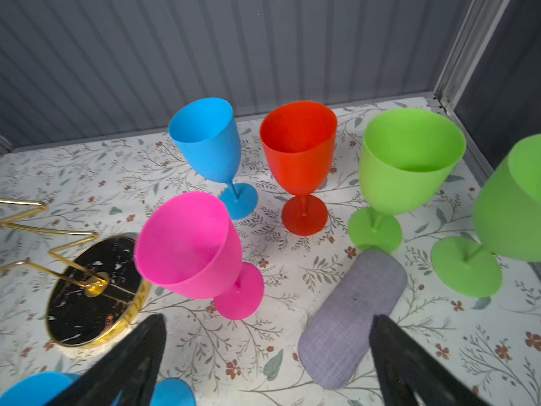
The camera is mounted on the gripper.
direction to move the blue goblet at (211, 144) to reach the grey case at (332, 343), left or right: right
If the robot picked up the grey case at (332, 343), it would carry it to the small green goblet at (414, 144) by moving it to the right in the frame.
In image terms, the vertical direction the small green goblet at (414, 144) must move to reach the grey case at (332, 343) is down.
